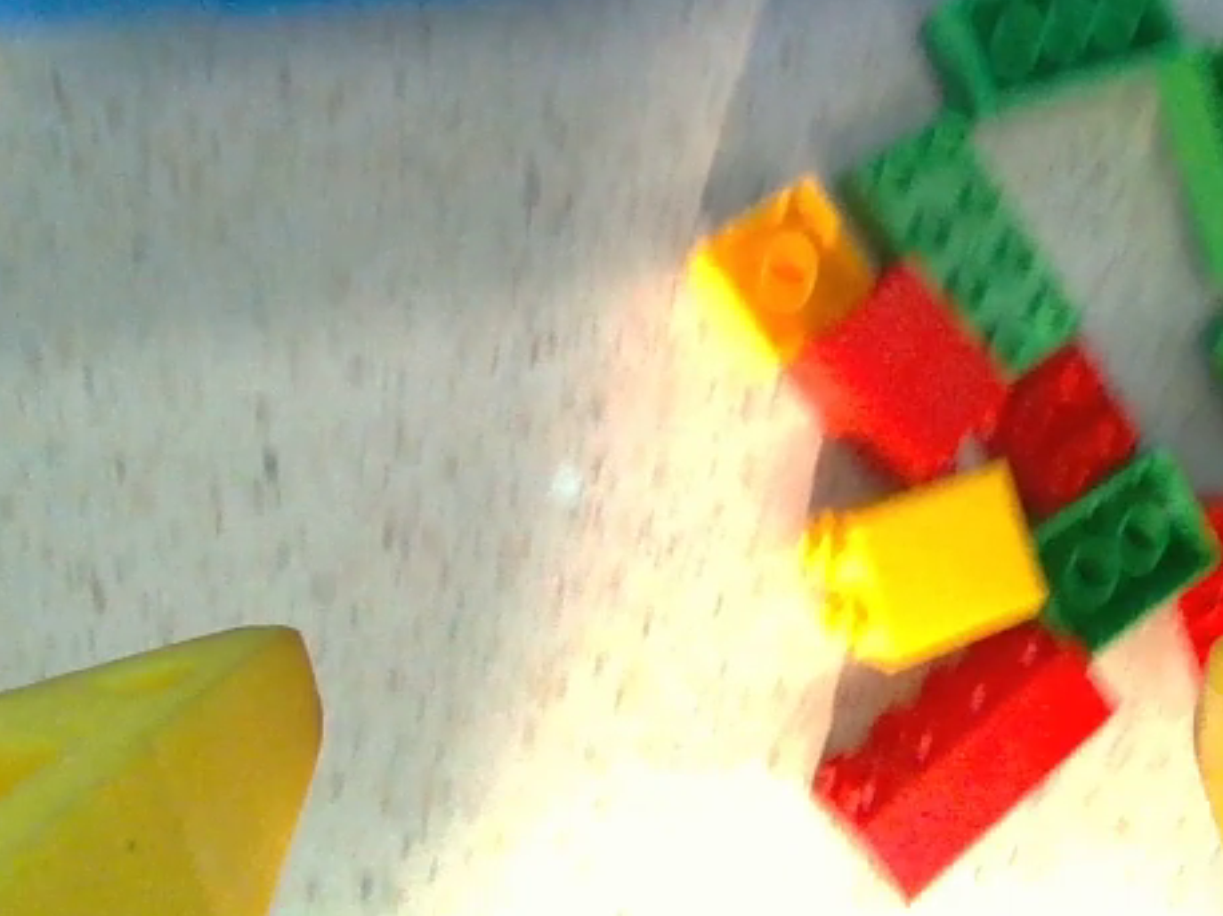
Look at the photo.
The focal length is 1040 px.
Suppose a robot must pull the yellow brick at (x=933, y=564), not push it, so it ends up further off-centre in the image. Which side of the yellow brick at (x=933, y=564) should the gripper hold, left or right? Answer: right
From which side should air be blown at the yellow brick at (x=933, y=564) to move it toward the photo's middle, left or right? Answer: right
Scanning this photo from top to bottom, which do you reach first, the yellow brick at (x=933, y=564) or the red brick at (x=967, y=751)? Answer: the yellow brick
